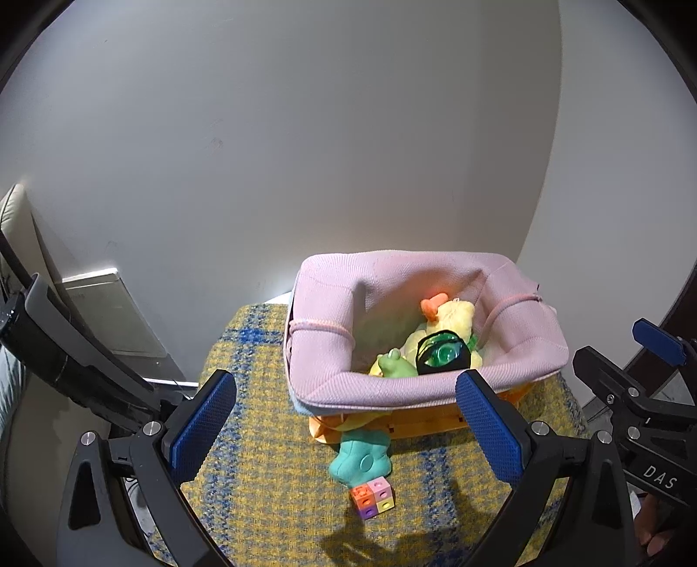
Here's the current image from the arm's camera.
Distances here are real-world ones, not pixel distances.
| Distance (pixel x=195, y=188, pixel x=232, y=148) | 3.7in |
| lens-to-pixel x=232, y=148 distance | 13.0in |
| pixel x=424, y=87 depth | 11.2in |
